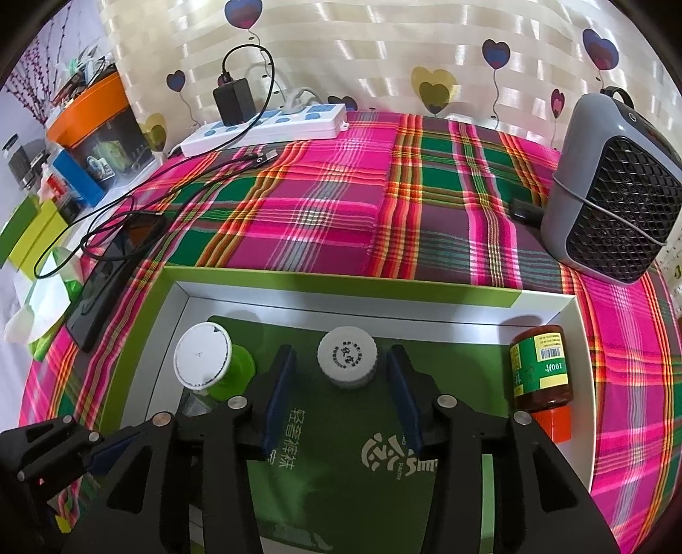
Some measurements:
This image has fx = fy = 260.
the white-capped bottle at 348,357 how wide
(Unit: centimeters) 2.7 cm wide.
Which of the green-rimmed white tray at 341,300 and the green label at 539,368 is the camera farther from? My answer is the green-rimmed white tray.
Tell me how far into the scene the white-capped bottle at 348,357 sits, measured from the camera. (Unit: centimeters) I'd say 11.2 cm.
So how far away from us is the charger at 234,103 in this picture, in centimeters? Looks like 27.3 cm.
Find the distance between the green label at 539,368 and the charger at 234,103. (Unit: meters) Roughly 0.411 m.
